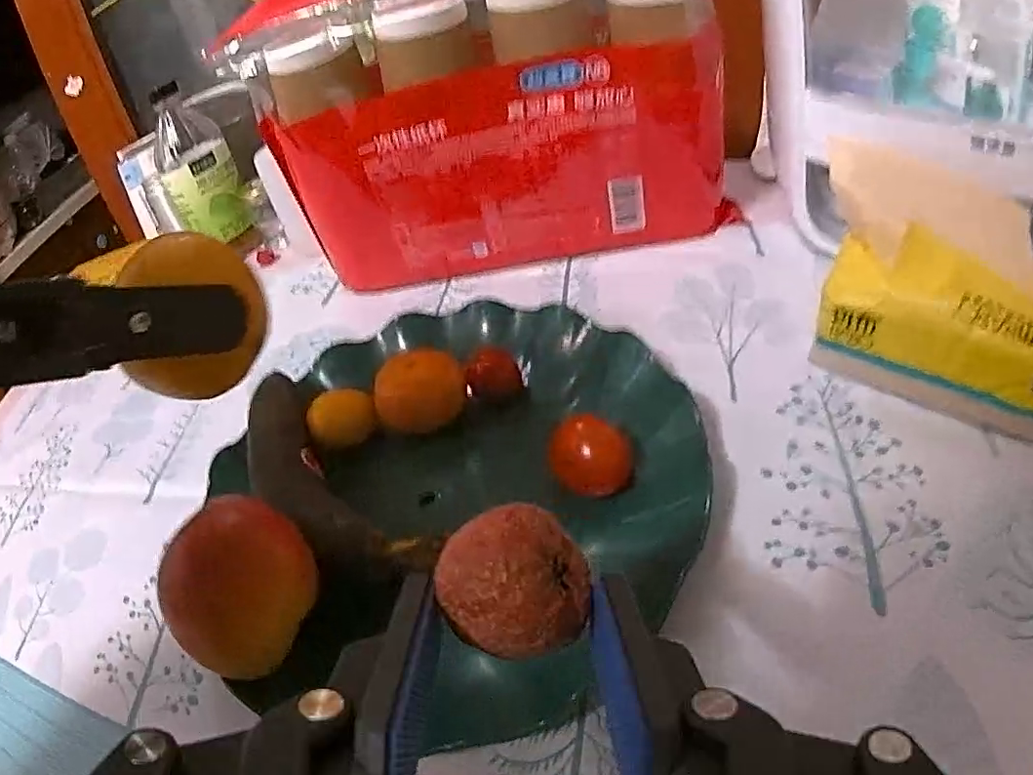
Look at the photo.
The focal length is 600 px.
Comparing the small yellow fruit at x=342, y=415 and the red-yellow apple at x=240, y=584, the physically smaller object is the small yellow fruit.
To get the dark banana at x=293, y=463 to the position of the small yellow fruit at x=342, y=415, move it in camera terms 17 mm to the right, 23 mm up and 27 mm forward.
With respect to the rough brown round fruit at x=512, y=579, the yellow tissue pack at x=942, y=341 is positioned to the right in the frame.
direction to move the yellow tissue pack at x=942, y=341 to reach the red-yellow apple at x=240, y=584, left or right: left
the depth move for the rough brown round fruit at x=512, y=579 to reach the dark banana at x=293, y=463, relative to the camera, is farther
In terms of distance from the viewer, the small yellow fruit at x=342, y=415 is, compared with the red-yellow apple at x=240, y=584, farther.
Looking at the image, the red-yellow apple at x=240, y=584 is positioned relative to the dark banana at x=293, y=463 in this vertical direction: down.
